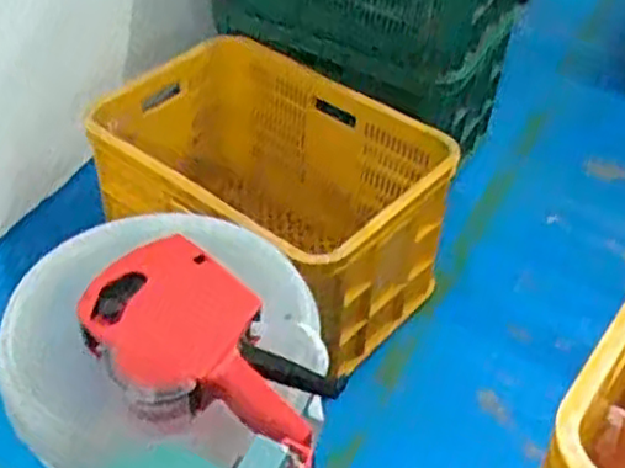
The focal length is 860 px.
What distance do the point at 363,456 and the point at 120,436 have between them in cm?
67.9

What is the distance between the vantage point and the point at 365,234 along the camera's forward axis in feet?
3.933

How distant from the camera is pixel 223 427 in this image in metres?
0.681

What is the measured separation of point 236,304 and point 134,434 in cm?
12.7

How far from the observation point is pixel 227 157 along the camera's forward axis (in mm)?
1560

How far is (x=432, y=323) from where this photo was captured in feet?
4.889

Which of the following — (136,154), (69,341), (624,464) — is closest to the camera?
(69,341)

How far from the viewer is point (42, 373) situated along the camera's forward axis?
2.185 ft

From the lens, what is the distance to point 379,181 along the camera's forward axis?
1.429 meters

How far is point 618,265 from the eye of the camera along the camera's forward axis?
1.505 metres

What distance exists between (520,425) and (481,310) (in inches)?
10.47

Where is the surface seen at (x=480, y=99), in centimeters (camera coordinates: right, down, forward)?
(30.7, -24.8, 156.7)

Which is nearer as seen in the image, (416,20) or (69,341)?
(69,341)

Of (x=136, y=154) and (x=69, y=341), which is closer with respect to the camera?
(x=69, y=341)

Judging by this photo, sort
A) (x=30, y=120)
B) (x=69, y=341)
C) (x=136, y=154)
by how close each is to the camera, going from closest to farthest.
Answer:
(x=69, y=341) → (x=136, y=154) → (x=30, y=120)

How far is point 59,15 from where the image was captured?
1.382m

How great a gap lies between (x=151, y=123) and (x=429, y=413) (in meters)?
0.669

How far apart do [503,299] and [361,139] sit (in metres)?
0.383

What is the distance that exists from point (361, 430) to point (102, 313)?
704mm

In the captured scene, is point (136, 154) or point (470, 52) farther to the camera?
point (470, 52)

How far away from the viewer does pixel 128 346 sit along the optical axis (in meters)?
0.644

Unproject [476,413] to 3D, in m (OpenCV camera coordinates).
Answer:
(0.261, 0.285, 1.358)

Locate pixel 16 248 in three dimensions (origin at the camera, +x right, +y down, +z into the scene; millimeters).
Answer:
(-489, 23, 1418)
